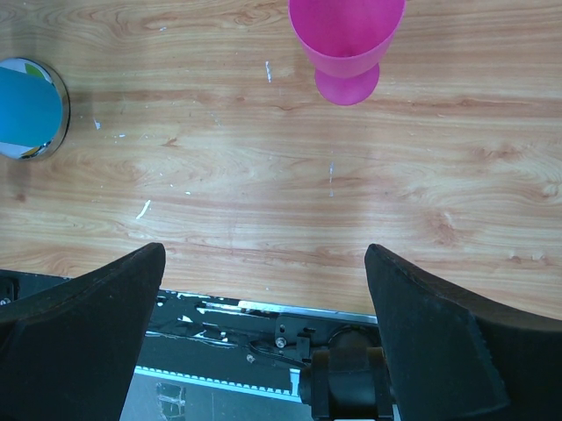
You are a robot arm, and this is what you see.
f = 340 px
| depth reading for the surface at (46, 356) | 7 cm |
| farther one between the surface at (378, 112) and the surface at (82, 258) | the surface at (82, 258) |
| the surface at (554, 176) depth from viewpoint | 37 cm |
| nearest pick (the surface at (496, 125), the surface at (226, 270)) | the surface at (496, 125) |
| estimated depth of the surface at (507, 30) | 37 cm |
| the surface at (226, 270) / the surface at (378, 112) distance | 27 cm |
